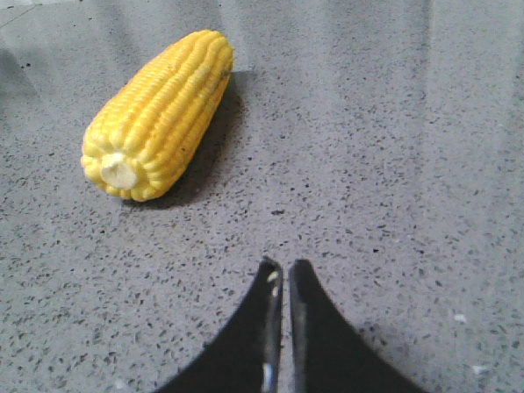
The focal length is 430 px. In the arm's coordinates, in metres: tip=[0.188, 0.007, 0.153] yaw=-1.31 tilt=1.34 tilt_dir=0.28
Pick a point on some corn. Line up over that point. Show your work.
Corn: at (143, 138)
Spot straight below the gripper: (302, 374)
Offset right in the image: about -0.063 m
Offset up in the image: about 0.096 m
Image right, in the arm's axes = (cos(yaw), sin(yaw)) = (cos(-1.31), sin(-1.31)) = (0.258, -0.966)
Image up, in the arm's axes = (-sin(yaw), cos(yaw)) = (0.966, 0.258)
Move = offset right * image right + offset up * image up = -0.063 * (0.258, -0.966) + 0.096 * (0.966, 0.258) = (0.076, 0.086) m
New position = tip + move = (0.188, 0.007) + (0.076, 0.086) = (0.264, 0.093) m
Distance to move = sqrt(0.076^2 + 0.086^2) = 0.115 m
Lined up already (within 0.02 m)? 0.115 >= 0.02, so no
